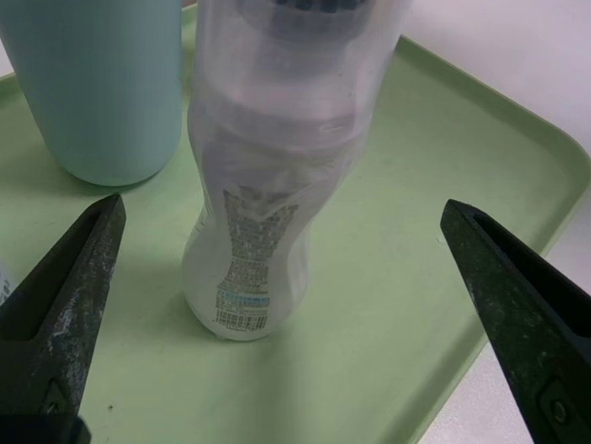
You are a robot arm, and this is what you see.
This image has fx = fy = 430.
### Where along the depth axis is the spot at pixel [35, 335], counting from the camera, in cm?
7.2 centimeters

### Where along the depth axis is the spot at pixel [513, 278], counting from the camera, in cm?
9.7 centimeters

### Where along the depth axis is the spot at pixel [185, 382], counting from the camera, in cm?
16.3 centimeters

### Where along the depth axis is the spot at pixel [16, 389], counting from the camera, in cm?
6.1 centimeters

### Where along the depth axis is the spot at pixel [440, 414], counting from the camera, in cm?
17.8 centimeters

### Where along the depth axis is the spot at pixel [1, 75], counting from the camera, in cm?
24.1 centimeters

